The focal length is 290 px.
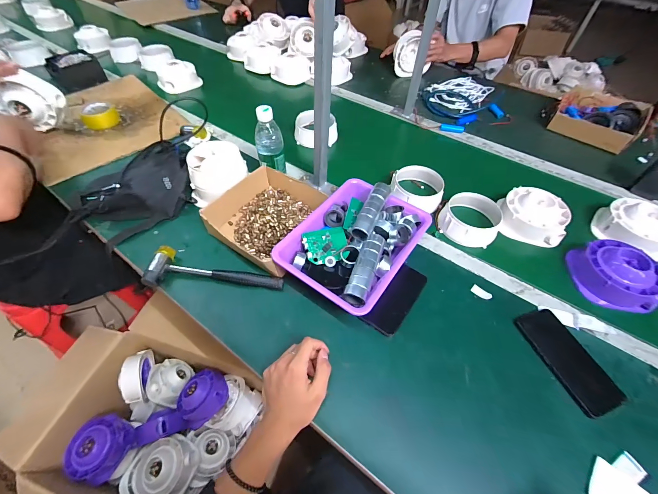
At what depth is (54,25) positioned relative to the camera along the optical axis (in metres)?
1.34

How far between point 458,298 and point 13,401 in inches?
60.15

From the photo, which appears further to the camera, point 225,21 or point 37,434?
point 225,21

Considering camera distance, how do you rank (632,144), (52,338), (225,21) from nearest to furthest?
(632,144)
(52,338)
(225,21)

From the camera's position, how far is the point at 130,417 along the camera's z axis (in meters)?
0.87

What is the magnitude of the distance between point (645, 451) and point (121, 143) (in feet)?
3.99

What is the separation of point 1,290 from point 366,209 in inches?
36.04

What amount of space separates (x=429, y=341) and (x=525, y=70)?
2331 millimetres

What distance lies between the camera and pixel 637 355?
47.5cm

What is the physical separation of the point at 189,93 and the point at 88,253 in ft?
2.04

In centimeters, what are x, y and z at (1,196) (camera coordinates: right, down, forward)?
(-59.5, -9.1, 53.0)

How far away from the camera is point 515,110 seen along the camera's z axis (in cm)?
95.8

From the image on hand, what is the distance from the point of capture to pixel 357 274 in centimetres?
48.0

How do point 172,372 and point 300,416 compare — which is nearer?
point 300,416

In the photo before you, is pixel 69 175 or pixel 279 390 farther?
pixel 69 175

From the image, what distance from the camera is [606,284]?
539 mm

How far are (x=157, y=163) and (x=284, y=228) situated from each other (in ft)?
1.00

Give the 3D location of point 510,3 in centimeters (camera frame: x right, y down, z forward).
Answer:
(66.1, -88.7, 106.4)

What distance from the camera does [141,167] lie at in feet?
2.01

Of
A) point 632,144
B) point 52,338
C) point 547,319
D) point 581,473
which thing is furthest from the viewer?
point 52,338

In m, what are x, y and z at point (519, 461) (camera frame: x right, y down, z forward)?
(0.252, 0.284, 0.387)

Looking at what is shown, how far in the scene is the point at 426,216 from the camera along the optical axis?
1.919 ft

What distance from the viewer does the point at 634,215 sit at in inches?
24.56
